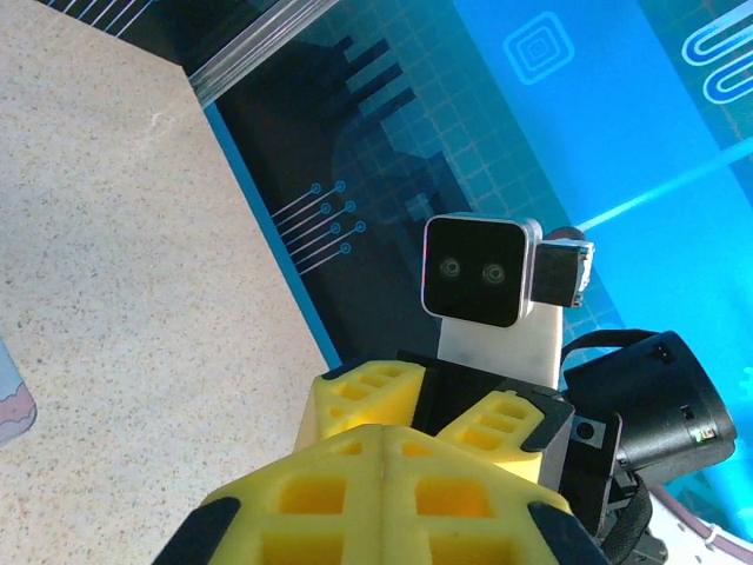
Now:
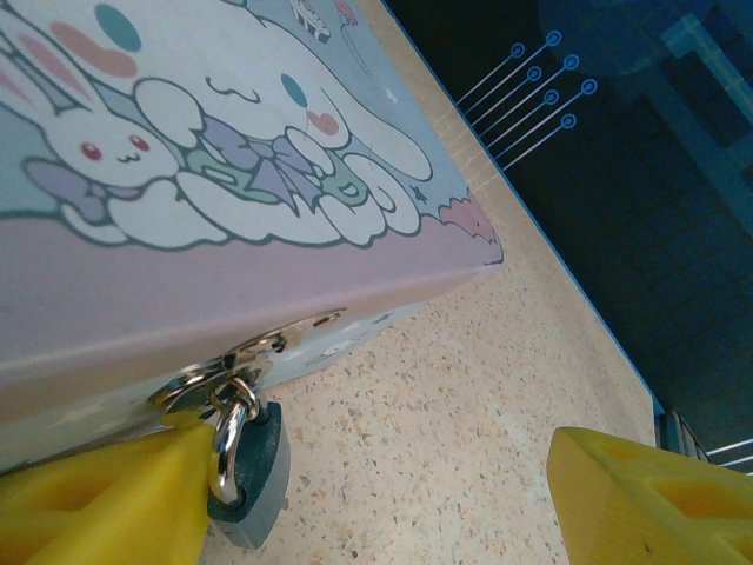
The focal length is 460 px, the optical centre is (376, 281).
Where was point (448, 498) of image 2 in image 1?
[81, 546]
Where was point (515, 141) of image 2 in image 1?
[309, 255]
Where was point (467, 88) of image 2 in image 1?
[279, 207]
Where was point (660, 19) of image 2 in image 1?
[405, 192]
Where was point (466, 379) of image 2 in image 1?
[141, 468]
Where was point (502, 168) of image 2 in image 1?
[299, 273]
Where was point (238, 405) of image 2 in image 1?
out of view
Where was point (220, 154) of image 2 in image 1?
out of view
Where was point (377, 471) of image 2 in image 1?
[25, 533]
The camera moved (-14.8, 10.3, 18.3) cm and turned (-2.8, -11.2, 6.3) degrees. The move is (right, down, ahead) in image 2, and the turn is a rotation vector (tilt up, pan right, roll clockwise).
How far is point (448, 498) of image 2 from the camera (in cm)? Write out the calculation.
In image 1: (81, 546)
Lens distortion: small
Corrected for the turn = (81, 546) rotated by (2.8, 11.2, -6.3) degrees = (226, 517)
Shift in x = 226 − 448 = -222 px
Pixels from centre = 226 − 376 = -150 px
Depth = (focal length × move right − pixels from centre × move ahead) / shift = (460 × (-14.8) − (-150) × 18.3) / (-222) = (-6808 − (-2745)) / (-222) = -4063 / (-222) = 18.3 cm
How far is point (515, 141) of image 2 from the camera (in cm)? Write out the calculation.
In image 1: (309, 255)
Lens distortion: small
Corrected for the turn = (309, 255) rotated by (2.8, 11.2, -6.3) degrees = (395, 235)
Shift in x = 395 − 515 = -120 px
Pixels from centre = 395 − 376 = 19 px
Depth = (focal length × move right − pixels from centre × move ahead) / shift = (460 × (-14.8) − 19 × 18.3) / (-120) = (-6808 − 347.7) / (-120) = -7155.7 / (-120) = 59.6 cm
